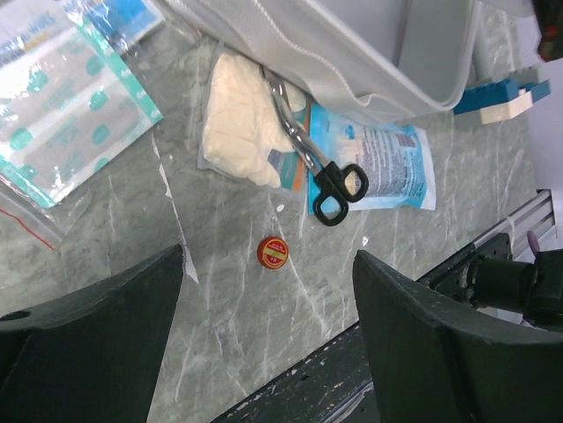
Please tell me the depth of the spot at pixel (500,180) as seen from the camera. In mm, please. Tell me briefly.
Maybe 510 mm.
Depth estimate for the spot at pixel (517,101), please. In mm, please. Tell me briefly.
That's 399 mm.
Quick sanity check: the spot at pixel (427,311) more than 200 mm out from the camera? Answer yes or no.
No.
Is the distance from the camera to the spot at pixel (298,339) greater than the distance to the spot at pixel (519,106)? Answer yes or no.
No.
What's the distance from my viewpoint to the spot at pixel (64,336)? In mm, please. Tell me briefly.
Roughly 69 mm.
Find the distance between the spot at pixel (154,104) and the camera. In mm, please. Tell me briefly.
Its depth is about 219 mm.
